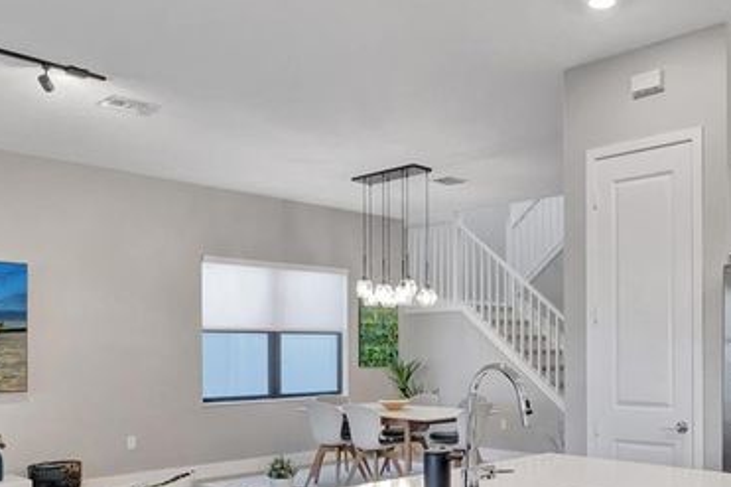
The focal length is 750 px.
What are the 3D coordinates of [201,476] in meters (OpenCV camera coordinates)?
(-1.46, 2.18, 7.20)

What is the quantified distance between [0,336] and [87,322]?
2.13ft

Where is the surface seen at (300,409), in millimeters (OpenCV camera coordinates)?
(-630, 1751, 7993)

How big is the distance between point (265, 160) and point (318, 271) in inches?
80.0

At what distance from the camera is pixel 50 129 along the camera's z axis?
6.05 m

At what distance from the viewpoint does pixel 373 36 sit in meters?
3.99

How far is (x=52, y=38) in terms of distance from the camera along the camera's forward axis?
4.33m

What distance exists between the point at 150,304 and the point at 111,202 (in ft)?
3.00

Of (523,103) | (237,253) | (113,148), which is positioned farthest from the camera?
(237,253)

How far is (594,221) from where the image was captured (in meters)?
3.88

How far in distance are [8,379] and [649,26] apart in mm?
5343

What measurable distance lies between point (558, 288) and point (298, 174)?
135 inches

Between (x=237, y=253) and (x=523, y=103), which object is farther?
(x=237, y=253)

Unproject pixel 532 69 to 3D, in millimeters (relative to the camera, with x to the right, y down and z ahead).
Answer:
(946, -935, 4238)

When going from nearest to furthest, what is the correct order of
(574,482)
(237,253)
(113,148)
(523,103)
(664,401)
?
(574,482), (664,401), (523,103), (113,148), (237,253)

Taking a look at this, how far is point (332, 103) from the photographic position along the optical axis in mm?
5067

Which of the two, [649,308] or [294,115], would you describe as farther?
[294,115]

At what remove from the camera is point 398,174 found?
686cm

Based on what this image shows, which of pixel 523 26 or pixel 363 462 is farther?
pixel 363 462

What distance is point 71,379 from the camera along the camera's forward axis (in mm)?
6735

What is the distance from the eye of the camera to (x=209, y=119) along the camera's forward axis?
557cm

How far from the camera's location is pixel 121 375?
6.97m

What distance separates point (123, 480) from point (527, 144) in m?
4.38
